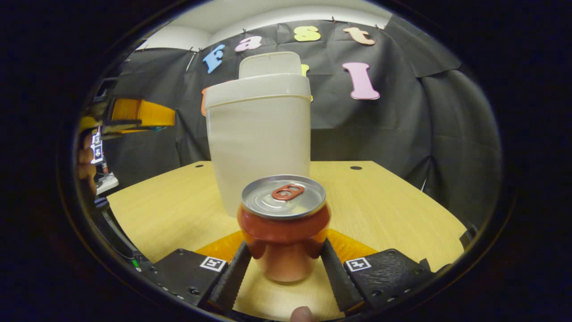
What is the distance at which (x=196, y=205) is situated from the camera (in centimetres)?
31.6

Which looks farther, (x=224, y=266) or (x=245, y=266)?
(x=245, y=266)

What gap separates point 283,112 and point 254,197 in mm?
163

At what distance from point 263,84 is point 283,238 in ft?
0.735

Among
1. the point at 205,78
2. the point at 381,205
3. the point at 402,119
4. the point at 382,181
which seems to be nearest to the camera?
the point at 381,205

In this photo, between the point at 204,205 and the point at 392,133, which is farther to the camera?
the point at 392,133

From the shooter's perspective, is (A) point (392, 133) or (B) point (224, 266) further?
(A) point (392, 133)

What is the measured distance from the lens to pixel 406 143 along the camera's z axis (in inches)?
23.28

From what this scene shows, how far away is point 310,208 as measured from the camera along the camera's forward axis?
0.078m

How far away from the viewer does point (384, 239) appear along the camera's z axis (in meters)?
0.166

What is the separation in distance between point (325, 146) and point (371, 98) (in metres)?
0.402

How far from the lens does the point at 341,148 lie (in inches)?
28.65

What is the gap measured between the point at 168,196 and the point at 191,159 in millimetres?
785

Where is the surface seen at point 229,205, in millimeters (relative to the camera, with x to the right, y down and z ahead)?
(-124, 95, 273)

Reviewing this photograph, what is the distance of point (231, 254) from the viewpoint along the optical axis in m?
0.084

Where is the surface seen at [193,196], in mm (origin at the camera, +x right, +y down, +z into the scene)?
(-296, 109, 366)

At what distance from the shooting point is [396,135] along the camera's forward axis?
60.6 centimetres

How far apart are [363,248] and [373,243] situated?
0.415ft

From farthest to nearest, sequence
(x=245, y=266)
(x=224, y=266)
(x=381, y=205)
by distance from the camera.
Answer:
1. (x=381, y=205)
2. (x=245, y=266)
3. (x=224, y=266)

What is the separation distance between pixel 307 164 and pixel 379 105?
26.47 inches

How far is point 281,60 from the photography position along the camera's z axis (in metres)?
0.322

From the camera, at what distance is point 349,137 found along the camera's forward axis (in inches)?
27.53

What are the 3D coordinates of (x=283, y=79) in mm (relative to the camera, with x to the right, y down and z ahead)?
(-6, -152, 184)
